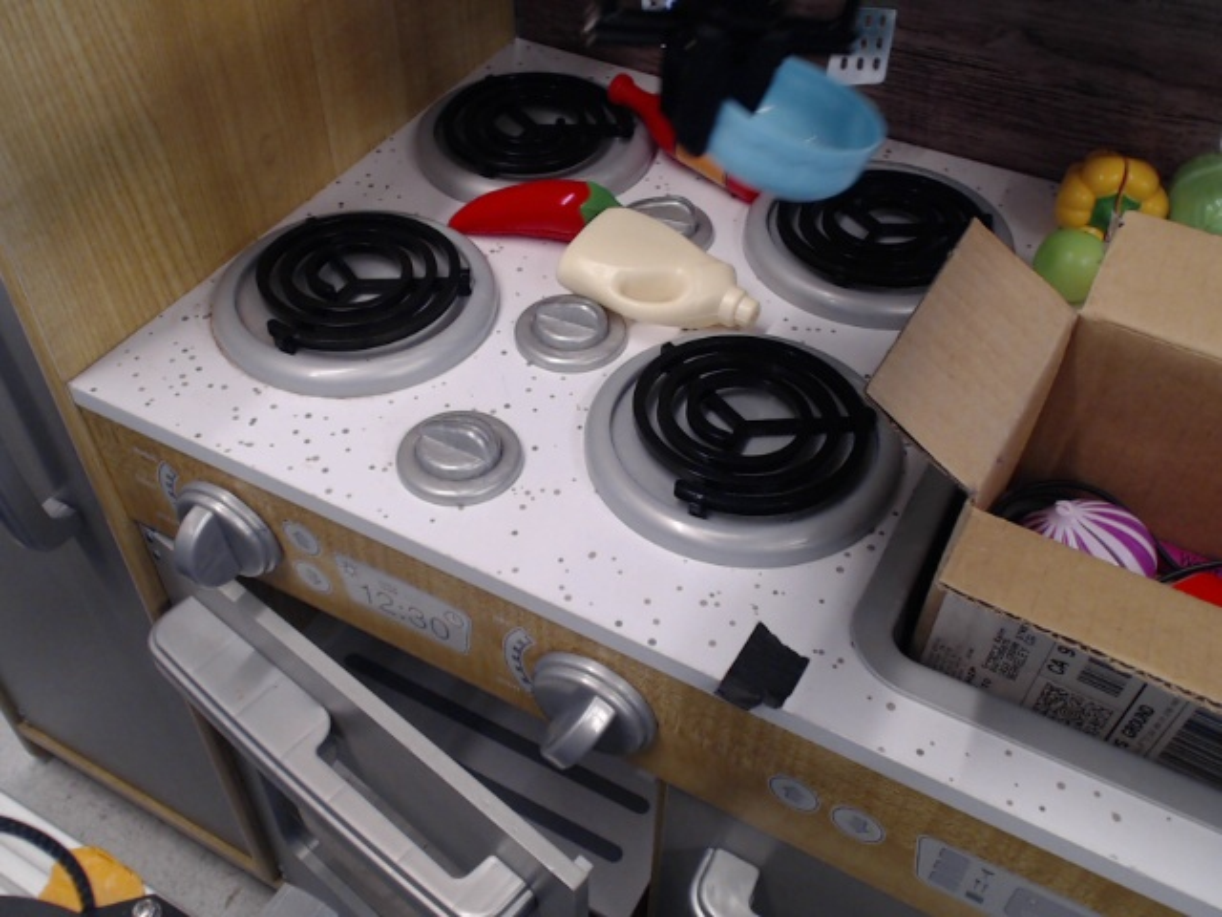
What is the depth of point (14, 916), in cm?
26.7
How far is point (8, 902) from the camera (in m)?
0.27
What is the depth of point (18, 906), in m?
0.27
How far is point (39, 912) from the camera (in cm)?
26.8
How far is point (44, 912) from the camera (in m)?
0.27
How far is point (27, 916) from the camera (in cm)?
26.7
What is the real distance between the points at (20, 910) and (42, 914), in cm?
0.6
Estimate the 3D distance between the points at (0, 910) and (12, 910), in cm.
0.3
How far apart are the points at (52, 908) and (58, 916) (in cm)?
0.3
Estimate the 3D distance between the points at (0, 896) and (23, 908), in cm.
0.7
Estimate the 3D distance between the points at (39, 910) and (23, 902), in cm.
0.5
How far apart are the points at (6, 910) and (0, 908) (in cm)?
0.2
